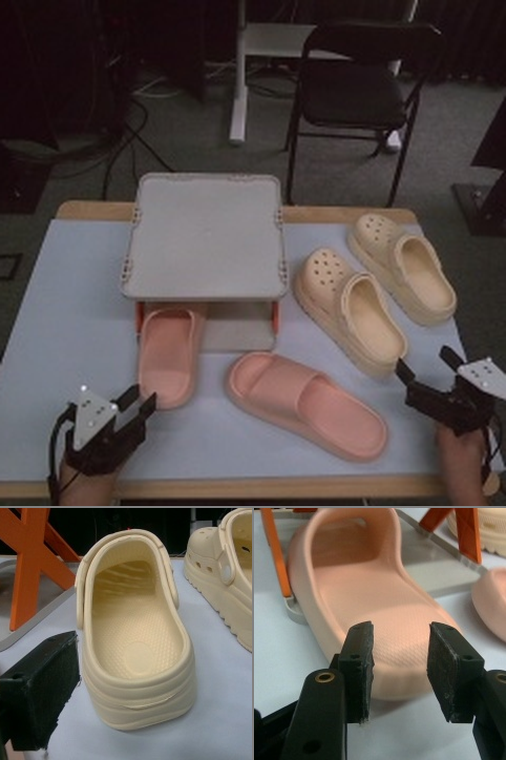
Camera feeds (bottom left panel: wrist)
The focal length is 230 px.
How far from the camera would you say the point at column 222, row 707 is?
17 cm.
So how far is the point at column 222, row 707 from the cream perforated rubber clog located at column 137, row 644?
8 cm.
closest to cam between the point at column 195, row 632 and the point at column 210, row 683?
The point at column 210, row 683.
Please estimate how far the point at column 105, row 732 lies from the point at column 195, row 632.
14 cm.
